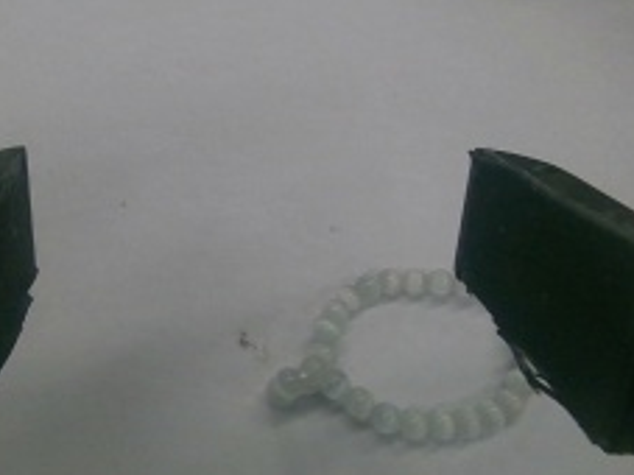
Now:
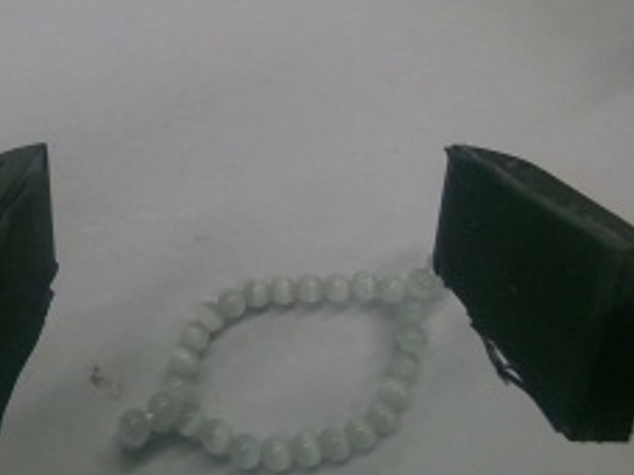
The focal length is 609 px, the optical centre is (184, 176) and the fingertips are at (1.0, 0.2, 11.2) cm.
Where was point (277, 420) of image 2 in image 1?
[411, 395]
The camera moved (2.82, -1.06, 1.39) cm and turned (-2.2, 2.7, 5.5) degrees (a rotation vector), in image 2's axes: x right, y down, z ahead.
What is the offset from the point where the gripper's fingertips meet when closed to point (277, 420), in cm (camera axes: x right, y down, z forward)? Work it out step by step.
Match in image 1: (411, 395)
Lens distortion: small
Corrected for the turn = (411, 395) rotated by (2.2, -2.7, -5.5) degrees = (394, 345)
Disparity in x = 394 - 277 = 117 px
Pixels from centre = 394 - 184 = 210 px
Depth = (focal length * move right - pixels from centre * move ahead) / disparity = (609 * 2.82 - 210 * 1.39) / 117 = (1717.38 - 291.9) / 117 = 1425.48 / 117 = 12.2 cm
Right of the camera = (x - centre x) * depth / focal length = (277 - 184) * 12.2 / 609 = 1.9 cm
Down from the camera = (y - centre y) * depth / focal length = (420 - 176) * 12.2 / 609 = 4.9 cm
Offset = (right, down, depth) - fingertips = (1.9, 4.9, 12.2) - (1.0, 0.2, 11.2) = (0.9, 4.7, 1.0) cm
Between the fingers? no
